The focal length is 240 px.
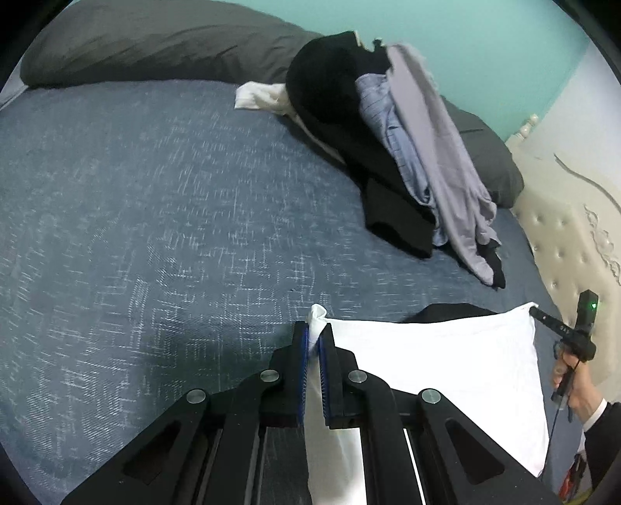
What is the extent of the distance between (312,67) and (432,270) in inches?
14.04

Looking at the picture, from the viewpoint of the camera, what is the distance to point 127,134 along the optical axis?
0.199 metres

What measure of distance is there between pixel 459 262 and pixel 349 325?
32.3cm

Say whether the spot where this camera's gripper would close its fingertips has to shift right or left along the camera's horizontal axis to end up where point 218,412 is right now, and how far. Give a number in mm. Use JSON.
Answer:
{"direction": "left", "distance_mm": 29}

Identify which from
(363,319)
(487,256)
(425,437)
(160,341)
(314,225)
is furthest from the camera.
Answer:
(487,256)

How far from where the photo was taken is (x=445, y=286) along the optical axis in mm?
309

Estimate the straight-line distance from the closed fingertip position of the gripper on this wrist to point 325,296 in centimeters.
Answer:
7.1

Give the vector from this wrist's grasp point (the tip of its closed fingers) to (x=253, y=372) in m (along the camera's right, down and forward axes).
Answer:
(-0.036, 0.034, 0.009)

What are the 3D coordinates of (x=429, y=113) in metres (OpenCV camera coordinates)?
(0.188, -0.240, 0.287)

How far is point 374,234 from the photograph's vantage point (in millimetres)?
289

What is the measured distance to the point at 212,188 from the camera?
0.212m

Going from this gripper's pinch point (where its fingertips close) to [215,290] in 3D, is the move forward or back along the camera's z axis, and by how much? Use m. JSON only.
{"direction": "forward", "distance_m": 0.030}

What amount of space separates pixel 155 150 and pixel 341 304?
0.858 feet

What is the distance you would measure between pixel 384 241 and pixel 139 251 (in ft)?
0.865

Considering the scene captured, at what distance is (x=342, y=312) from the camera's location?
20.0 centimetres

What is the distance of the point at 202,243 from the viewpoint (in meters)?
0.176

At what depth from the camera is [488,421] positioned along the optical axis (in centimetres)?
16.2

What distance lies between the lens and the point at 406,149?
29.3cm

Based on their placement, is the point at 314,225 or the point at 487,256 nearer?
the point at 314,225

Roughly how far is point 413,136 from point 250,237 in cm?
27.6

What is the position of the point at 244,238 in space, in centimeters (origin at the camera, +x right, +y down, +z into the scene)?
(-5.6, -2.2, 19.7)

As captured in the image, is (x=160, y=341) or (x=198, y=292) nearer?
(x=160, y=341)

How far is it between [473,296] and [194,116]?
0.531 m

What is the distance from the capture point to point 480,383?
0.186 meters

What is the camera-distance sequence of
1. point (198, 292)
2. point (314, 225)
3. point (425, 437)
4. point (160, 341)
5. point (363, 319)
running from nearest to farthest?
point (425, 437) → point (160, 341) → point (198, 292) → point (363, 319) → point (314, 225)

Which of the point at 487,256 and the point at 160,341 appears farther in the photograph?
the point at 487,256

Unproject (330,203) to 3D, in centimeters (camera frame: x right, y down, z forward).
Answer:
(2.4, -7.4, 28.1)
